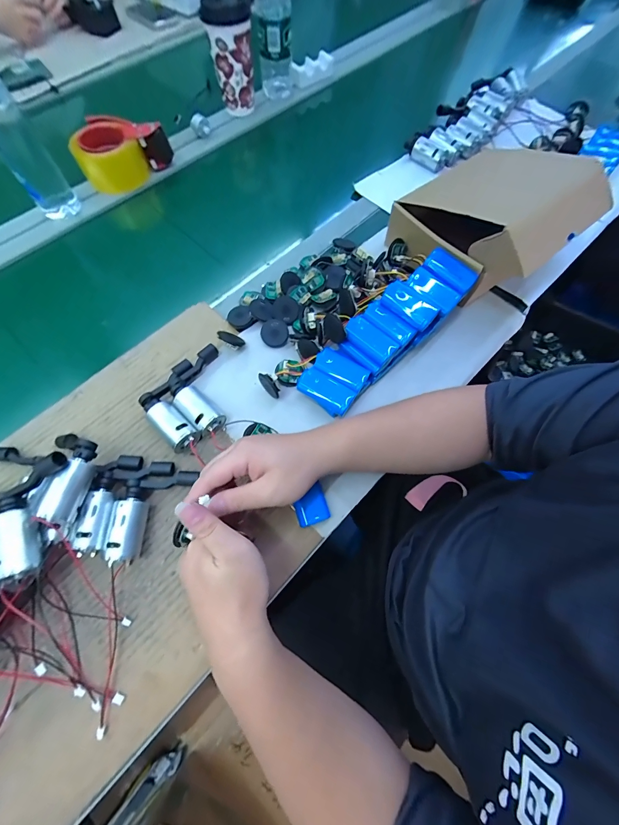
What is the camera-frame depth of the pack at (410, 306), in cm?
41.4
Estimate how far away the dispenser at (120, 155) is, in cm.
57.8
